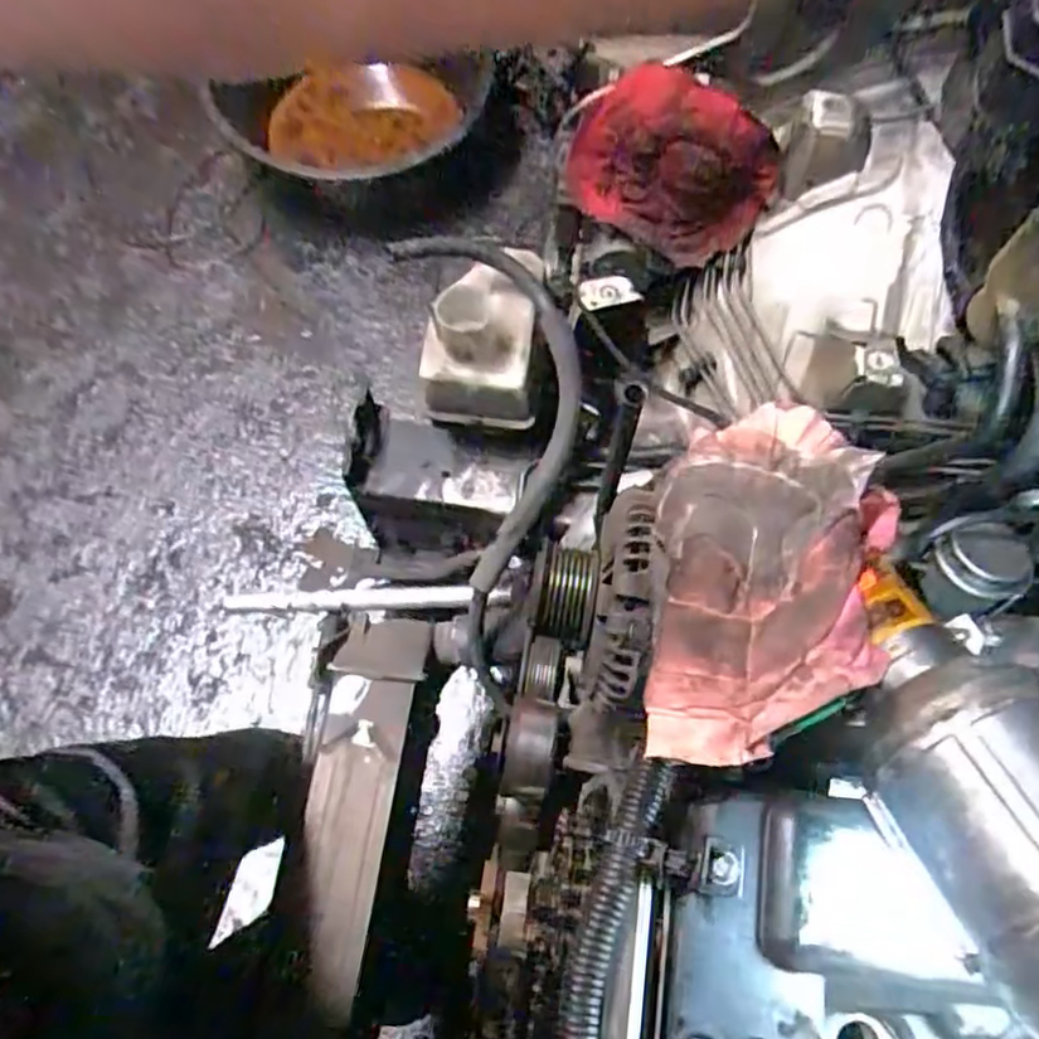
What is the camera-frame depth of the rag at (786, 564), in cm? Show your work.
Opposite edges: (766, 405), (766, 756)
True size across the line of sight ≈ 15.4 cm
Size in pixels = 756 - 405 = 351 px
Focal length ≈ 770 px
Distance = focal length * true size / size in pixels = 770 * 15.4 / 351 = 33.8 cm
